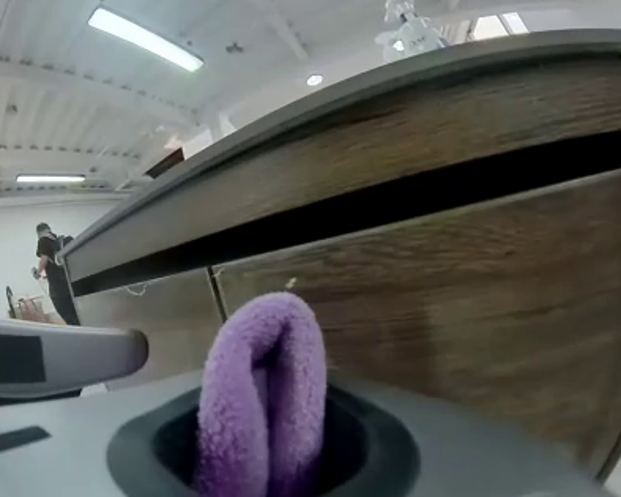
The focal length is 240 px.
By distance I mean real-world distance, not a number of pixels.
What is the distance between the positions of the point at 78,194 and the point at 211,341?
17.727 feet

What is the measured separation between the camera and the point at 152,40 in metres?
1.301

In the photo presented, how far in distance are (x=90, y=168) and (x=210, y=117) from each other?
235.0 cm

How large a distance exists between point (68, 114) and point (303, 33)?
3031 millimetres

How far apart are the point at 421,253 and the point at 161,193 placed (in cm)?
21.5

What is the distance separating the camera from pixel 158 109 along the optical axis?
246.9cm

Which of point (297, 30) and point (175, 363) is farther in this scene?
point (297, 30)

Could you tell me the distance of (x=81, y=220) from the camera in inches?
130.57

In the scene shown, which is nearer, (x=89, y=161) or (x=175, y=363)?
(x=175, y=363)

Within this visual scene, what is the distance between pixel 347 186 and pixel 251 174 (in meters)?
0.068

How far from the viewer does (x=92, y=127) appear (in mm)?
2242

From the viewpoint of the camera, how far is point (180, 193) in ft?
0.601

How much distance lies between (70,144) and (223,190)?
431.3cm

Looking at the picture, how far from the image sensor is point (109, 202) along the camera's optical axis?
3906mm

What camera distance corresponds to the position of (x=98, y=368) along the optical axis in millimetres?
77

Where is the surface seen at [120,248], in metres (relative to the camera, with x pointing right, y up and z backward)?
(-0.221, 0.000, -0.225)

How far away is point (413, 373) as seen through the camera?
0.499 ft

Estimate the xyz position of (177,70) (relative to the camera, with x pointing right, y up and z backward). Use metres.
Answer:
(-1.464, 2.102, -2.099)

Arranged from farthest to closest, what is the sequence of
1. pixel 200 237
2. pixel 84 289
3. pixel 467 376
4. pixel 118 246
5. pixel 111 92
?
1. pixel 111 92
2. pixel 84 289
3. pixel 118 246
4. pixel 200 237
5. pixel 467 376

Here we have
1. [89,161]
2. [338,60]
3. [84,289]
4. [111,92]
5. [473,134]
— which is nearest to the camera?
[473,134]

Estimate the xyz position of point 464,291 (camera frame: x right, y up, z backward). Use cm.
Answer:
(9.3, -2.5, -13.5)

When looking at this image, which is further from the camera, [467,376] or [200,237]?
[200,237]

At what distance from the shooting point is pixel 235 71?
2515 millimetres
